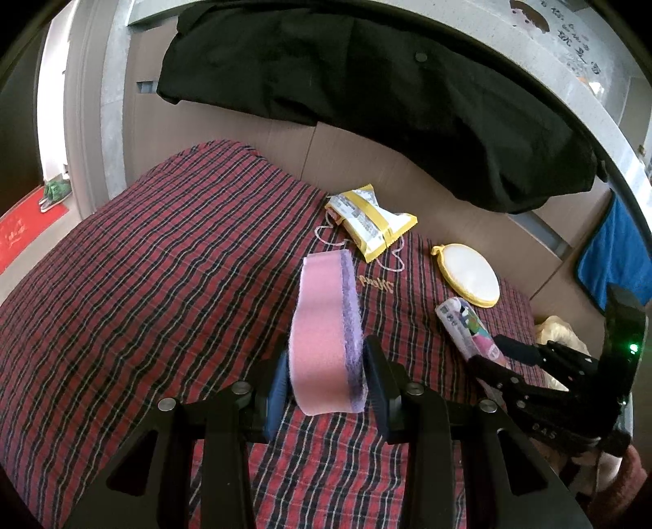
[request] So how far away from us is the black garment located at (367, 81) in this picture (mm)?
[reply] 221 mm.
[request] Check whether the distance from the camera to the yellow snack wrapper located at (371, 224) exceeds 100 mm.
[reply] Yes.
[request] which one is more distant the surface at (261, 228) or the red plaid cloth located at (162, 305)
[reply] The surface at (261, 228).
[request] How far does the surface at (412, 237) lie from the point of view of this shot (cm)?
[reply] 33 cm.
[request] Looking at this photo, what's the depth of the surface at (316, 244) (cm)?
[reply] 26 cm.
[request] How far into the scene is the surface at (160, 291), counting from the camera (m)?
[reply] 0.17 m.
